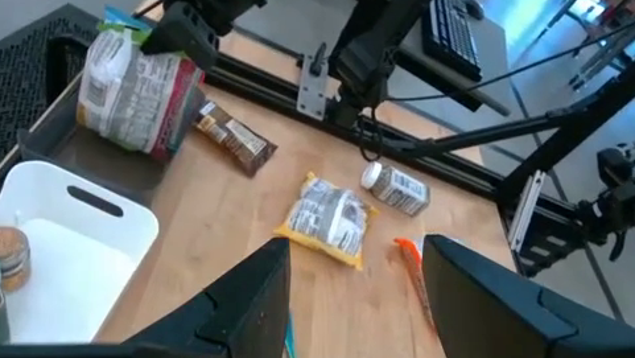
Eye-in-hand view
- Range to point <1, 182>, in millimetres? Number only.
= 423
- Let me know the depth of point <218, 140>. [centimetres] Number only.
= 59.7
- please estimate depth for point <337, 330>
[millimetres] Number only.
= 505
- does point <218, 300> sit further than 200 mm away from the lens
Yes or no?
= No.
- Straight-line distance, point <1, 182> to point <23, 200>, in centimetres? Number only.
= 4.9
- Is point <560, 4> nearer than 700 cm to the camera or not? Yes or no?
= Yes.
